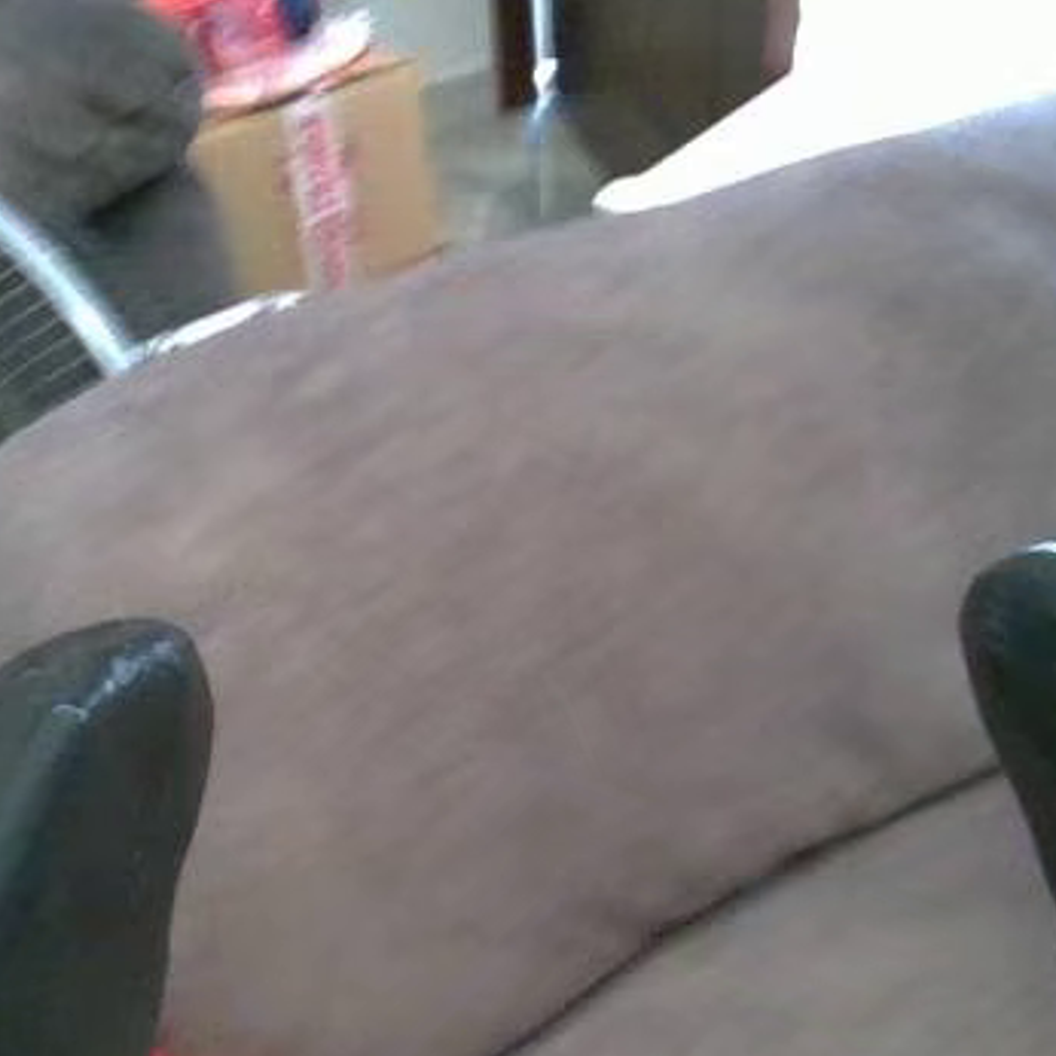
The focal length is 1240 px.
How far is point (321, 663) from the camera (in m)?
0.365
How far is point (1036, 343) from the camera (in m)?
0.462
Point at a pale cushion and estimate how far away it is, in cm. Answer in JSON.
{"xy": [566, 547], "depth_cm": 39.0}
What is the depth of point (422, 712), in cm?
36.7
